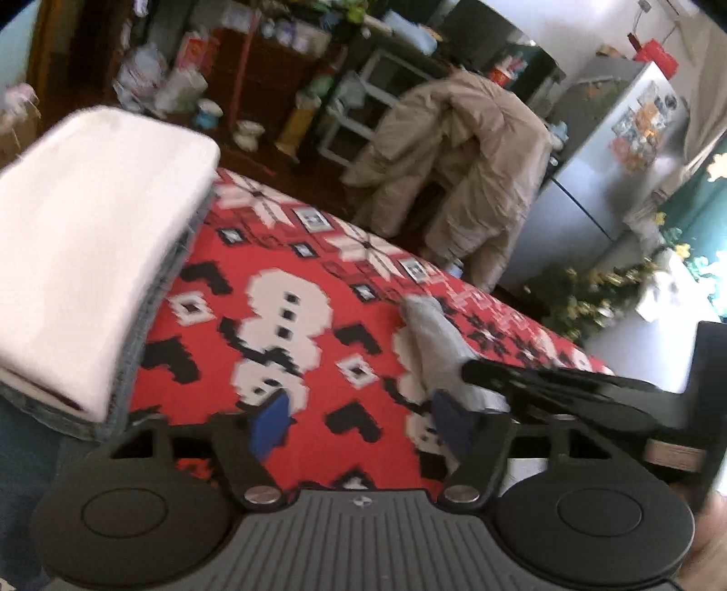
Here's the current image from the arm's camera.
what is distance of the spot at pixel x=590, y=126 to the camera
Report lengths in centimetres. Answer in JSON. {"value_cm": 103.0}
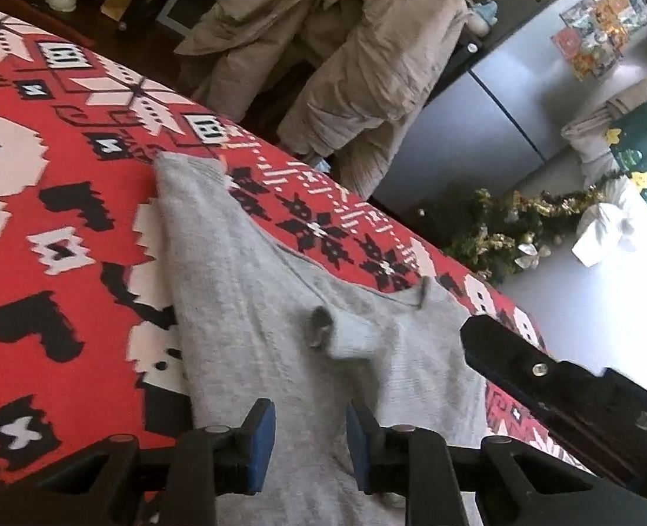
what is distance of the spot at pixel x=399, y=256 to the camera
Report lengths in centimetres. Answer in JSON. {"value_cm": 42.6}
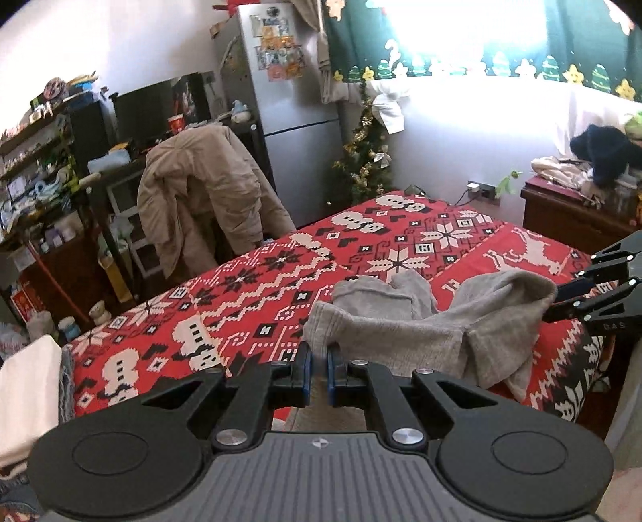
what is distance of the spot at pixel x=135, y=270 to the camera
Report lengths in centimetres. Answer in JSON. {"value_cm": 162.8}
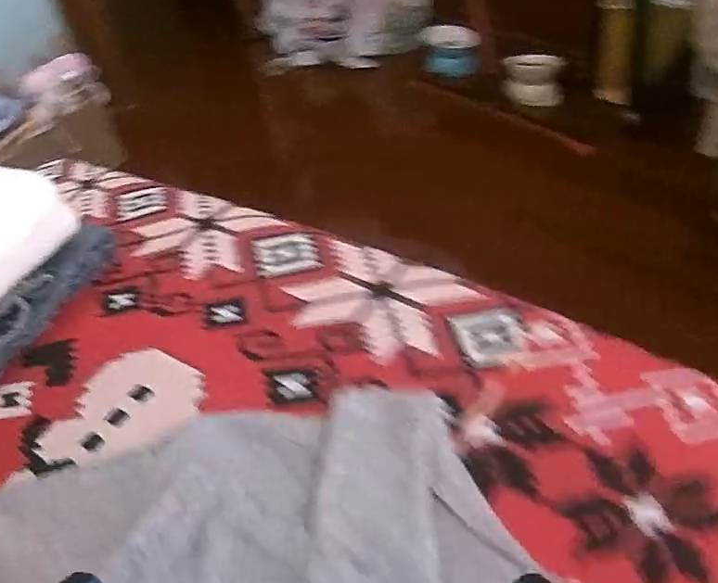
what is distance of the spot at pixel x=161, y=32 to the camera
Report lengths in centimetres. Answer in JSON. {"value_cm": 235.4}
